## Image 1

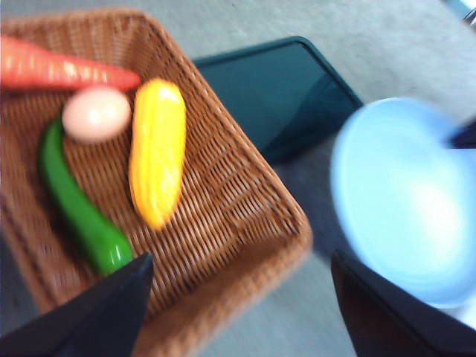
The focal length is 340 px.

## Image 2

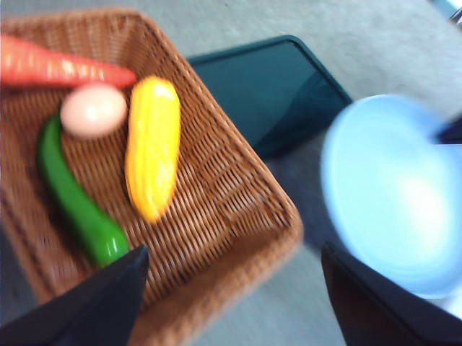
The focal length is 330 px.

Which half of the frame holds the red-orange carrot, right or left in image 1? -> Left
